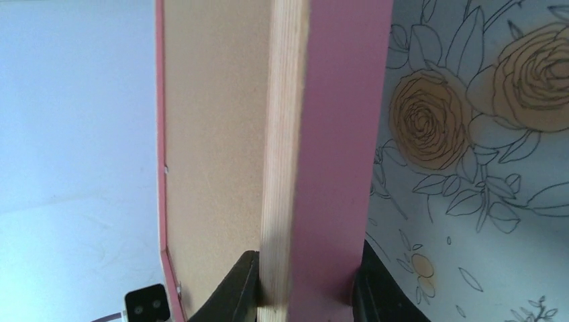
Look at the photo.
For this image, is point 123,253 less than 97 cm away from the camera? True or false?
True.
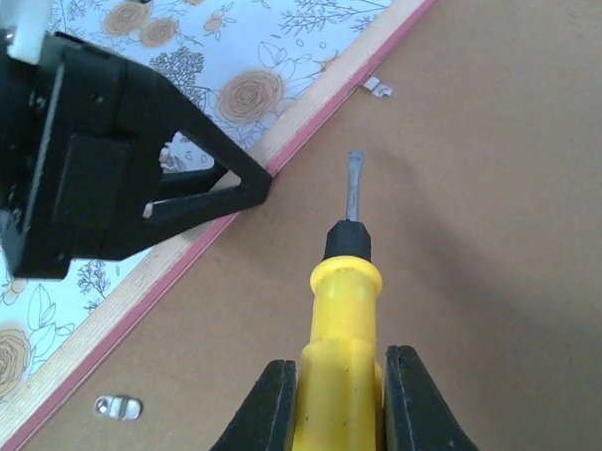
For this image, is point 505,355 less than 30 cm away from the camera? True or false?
True.
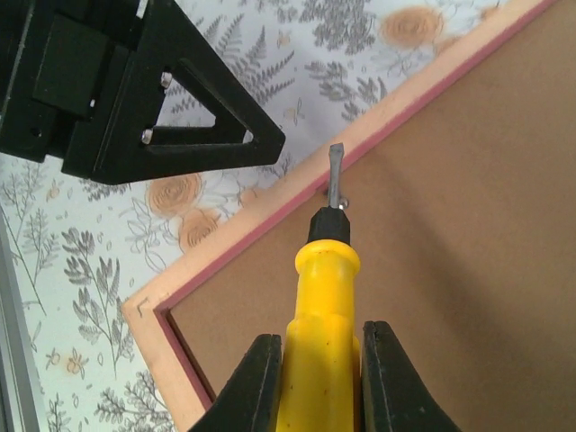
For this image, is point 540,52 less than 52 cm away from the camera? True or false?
True.
